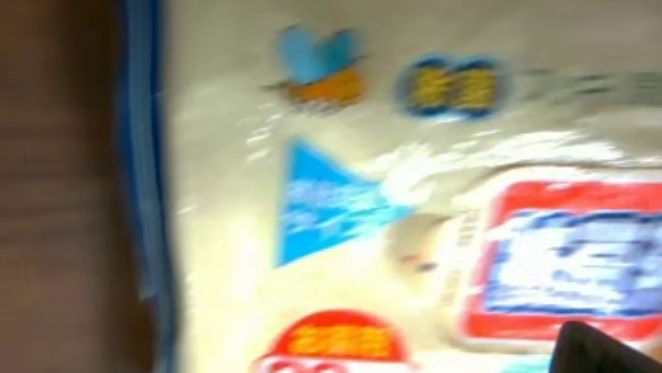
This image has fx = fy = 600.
measured depth of point x=381, y=234: 12.6cm.
measured depth of point x=288, y=108: 10.8cm.
measured depth of point x=82, y=69: 12.1cm.
measured depth of point x=418, y=216: 12.7cm.
measured depth of point x=651, y=90: 13.2cm.
measured depth of point x=28, y=229: 13.2cm.
point x=381, y=234 distance from point x=28, y=229: 7.9cm.
